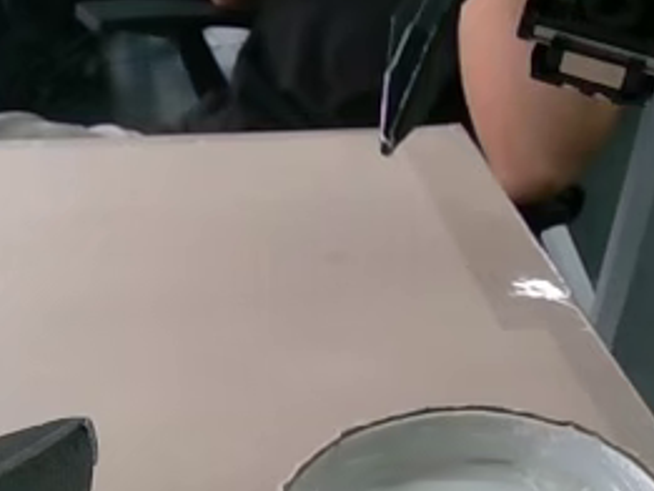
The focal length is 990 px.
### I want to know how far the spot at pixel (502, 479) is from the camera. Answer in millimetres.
Maybe 131 mm.

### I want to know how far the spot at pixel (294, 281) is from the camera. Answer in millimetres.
Maybe 473 mm.

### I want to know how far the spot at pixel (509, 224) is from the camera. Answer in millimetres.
Maybe 536 mm.

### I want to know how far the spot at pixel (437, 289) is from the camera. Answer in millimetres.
Maybe 473 mm.

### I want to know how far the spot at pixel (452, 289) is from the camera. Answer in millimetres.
Maybe 473 mm.

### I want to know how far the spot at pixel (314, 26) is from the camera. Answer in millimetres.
Maybe 1019 mm.

